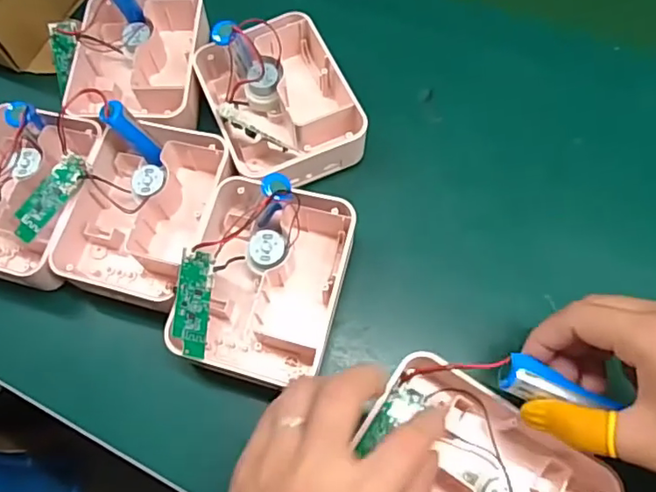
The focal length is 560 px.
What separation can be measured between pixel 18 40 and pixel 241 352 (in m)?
0.329

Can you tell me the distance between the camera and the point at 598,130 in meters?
0.448

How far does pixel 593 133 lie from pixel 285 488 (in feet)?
1.134

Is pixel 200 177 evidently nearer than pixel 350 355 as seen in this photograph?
No

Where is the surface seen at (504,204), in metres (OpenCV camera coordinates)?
(0.126, -0.031, 0.427)

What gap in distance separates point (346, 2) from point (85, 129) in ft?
0.810

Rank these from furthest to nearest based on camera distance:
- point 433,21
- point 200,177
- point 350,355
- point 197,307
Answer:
point 433,21, point 200,177, point 350,355, point 197,307

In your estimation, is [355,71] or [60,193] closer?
[60,193]

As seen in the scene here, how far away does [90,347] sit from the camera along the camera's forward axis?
38.6cm

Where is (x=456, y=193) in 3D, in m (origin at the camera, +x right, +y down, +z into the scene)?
(0.093, -0.040, 0.430)

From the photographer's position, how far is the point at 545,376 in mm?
315

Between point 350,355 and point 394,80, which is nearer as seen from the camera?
point 350,355

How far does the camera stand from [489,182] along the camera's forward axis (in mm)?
433

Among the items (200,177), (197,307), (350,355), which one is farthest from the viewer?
(200,177)

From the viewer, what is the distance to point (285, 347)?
1.229ft

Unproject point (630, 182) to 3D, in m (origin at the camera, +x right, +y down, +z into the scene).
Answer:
(0.212, -0.046, 0.430)

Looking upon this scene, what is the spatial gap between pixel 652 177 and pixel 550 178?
68 millimetres

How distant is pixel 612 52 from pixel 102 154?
0.405 meters

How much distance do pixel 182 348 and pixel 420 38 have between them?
322mm

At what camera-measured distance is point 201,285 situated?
0.356 m

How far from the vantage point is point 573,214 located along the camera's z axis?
0.423 m

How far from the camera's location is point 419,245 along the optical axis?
1.373ft

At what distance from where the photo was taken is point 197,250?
360 mm
